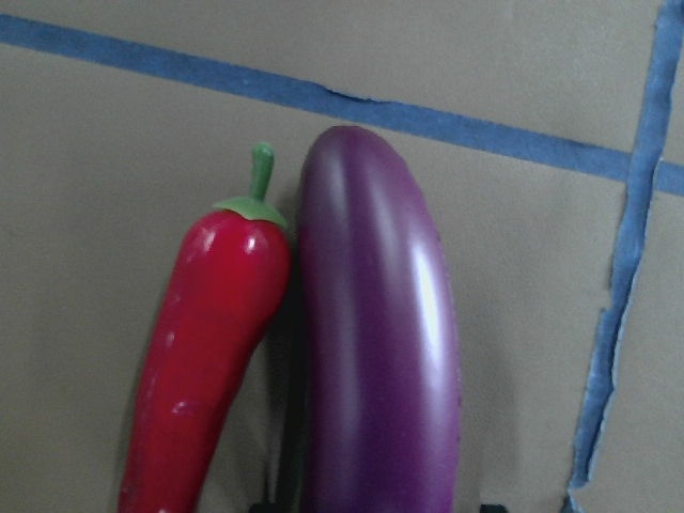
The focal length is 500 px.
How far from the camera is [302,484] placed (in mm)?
127

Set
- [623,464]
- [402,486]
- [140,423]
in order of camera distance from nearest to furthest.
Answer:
[402,486] → [140,423] → [623,464]

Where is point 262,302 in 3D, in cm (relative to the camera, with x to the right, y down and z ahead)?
(-2.2, 1.2, 13.8)

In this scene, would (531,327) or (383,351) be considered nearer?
(383,351)

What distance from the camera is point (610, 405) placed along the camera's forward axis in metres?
0.161

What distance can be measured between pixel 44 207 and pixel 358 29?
12.0 cm

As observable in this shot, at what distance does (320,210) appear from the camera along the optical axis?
13.3cm

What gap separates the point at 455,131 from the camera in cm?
16.6

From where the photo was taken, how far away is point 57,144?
0.543ft

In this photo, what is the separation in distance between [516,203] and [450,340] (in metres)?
0.064

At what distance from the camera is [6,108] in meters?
0.166

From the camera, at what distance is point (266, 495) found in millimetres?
160

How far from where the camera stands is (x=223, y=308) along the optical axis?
0.443 ft

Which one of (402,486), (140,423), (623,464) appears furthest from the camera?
(623,464)

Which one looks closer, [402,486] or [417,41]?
[402,486]

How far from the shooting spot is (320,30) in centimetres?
16.8

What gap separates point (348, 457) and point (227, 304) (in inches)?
2.02

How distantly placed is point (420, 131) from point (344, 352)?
0.274ft

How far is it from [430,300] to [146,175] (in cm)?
10.4

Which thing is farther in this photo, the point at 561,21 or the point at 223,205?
the point at 561,21

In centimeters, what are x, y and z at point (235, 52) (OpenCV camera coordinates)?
(-3.6, -6.9, 16.7)

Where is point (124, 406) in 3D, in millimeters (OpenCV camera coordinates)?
(-71, 48, 161)

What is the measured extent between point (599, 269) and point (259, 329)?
11.1cm
